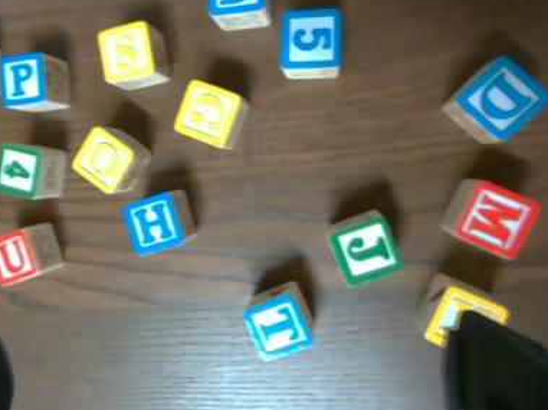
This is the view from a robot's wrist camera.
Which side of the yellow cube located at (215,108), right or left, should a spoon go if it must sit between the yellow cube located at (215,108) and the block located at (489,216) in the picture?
right
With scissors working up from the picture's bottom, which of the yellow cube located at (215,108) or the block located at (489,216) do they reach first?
the block
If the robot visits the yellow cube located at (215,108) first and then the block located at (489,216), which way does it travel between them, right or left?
right
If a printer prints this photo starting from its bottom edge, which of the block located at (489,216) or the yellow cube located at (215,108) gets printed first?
the block
